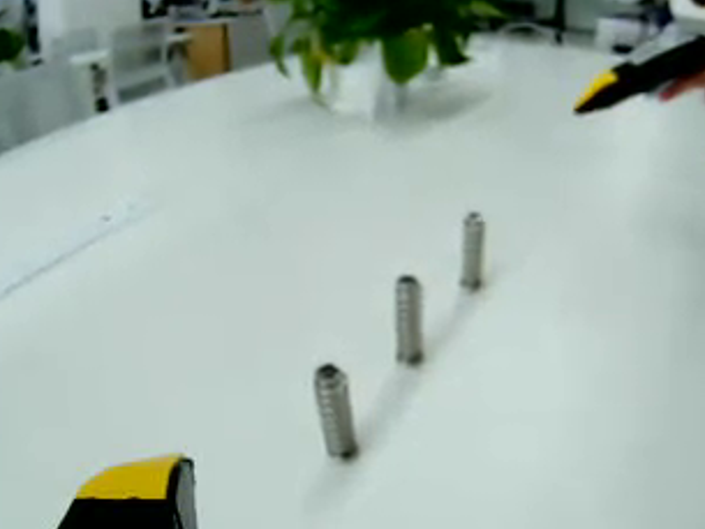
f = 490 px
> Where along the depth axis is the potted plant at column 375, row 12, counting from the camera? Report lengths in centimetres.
65.2
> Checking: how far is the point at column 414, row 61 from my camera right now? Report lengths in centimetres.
68.9
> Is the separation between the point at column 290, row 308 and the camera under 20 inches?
Yes
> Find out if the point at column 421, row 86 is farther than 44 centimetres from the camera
Yes
